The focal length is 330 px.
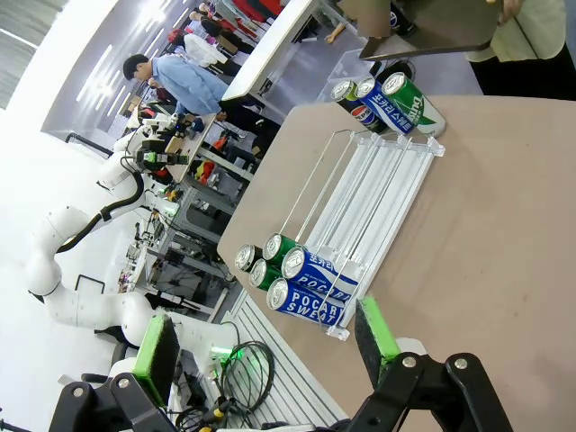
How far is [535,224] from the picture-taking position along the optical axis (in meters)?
0.346

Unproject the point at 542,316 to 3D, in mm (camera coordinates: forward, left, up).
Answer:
(296, -306, -112)

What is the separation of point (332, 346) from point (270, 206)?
1.641ft

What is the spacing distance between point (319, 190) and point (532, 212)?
1.643ft

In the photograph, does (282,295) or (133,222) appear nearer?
(282,295)

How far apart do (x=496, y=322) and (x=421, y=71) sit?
215.2cm

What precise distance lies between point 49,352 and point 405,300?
3.786 meters

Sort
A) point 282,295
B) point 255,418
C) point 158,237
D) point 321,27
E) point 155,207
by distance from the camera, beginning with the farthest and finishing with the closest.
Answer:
point 321,27, point 158,237, point 155,207, point 255,418, point 282,295

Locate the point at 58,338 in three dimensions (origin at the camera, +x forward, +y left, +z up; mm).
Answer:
(2824, 2535, -1283)

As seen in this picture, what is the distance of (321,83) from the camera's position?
325.5 cm

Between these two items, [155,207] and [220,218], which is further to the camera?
[220,218]

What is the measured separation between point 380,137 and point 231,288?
2475 millimetres

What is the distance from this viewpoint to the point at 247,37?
4.752 metres

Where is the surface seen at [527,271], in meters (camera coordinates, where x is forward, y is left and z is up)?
(0.335, -0.307, -0.062)

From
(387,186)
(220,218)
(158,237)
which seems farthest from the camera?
(220,218)

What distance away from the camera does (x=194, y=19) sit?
4.361 m

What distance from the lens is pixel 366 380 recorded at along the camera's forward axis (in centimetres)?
46.1

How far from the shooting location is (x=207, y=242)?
3067 mm

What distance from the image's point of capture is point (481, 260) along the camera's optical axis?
39.8cm

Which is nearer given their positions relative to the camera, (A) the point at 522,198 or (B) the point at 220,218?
(A) the point at 522,198

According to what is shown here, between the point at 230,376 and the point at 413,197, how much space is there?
815mm

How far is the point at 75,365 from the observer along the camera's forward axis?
2.836 meters

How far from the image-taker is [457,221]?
0.453 meters
